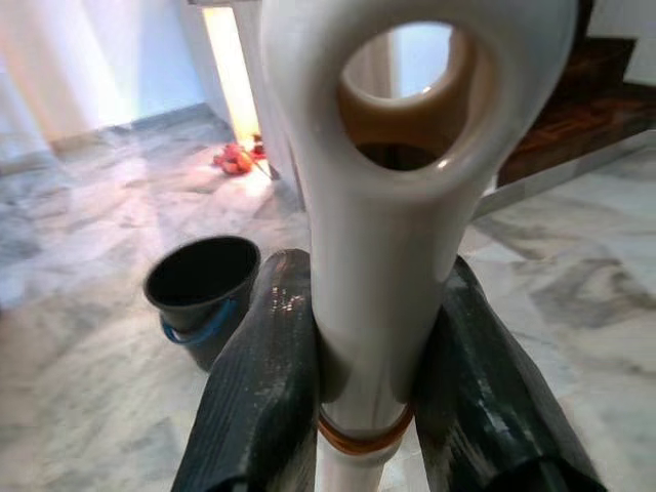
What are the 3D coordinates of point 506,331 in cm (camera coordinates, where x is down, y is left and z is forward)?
(1.4, -2.8, 6.6)

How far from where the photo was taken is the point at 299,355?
0.06m

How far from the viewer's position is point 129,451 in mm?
934

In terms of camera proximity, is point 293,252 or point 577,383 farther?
point 577,383

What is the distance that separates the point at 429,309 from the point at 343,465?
0.06 m

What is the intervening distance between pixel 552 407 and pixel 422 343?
2.1 centimetres

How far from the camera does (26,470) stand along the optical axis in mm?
931

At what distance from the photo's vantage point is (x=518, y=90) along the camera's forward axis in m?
0.06

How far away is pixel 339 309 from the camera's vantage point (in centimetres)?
6.3

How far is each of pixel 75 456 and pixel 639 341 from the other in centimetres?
132.1

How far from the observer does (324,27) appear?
55mm

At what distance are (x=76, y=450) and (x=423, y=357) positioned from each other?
1154 mm

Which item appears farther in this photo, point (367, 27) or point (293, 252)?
point (293, 252)

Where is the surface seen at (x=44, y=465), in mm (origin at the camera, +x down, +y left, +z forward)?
(494, 640, 934)

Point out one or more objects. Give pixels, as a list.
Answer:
- small broom (381, 257)

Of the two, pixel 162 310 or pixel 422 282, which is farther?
pixel 162 310

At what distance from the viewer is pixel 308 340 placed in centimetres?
6.6

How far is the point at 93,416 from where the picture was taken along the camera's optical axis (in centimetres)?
101.9
